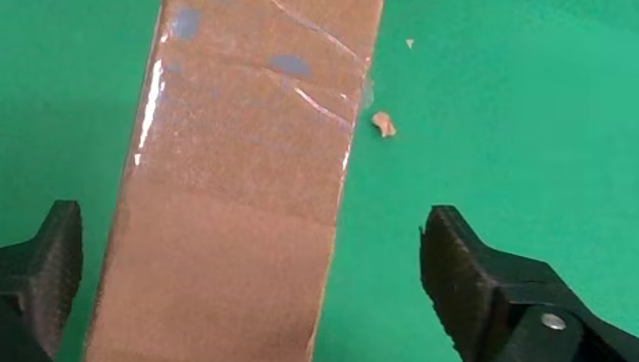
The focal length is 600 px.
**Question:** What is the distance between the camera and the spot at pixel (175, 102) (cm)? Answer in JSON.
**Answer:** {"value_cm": 14.9}

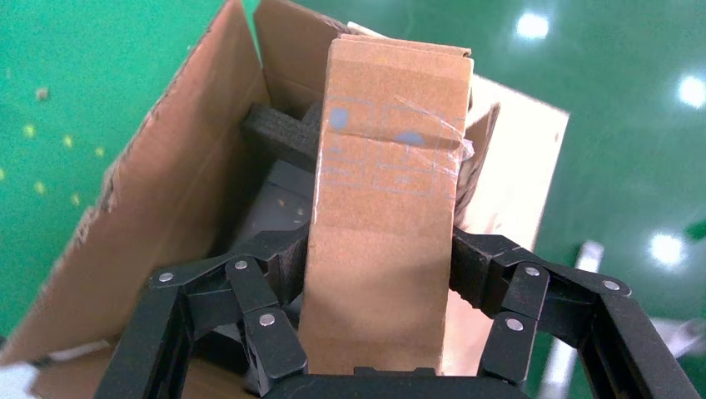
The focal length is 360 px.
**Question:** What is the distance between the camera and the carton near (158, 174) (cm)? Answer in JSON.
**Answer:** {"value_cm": 37.3}

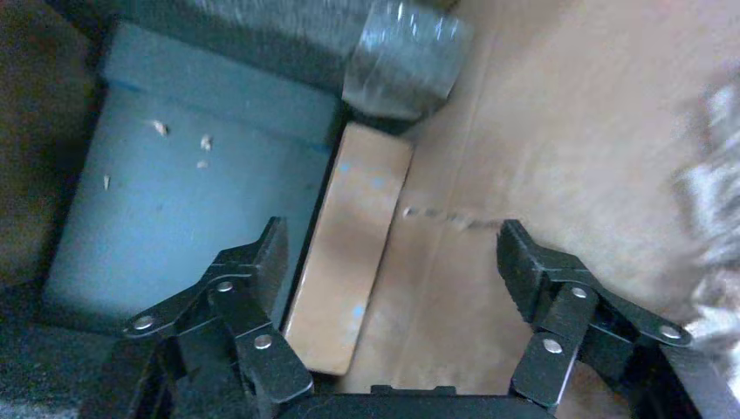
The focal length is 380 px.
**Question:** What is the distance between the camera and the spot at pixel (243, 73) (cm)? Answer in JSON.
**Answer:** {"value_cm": 27.9}

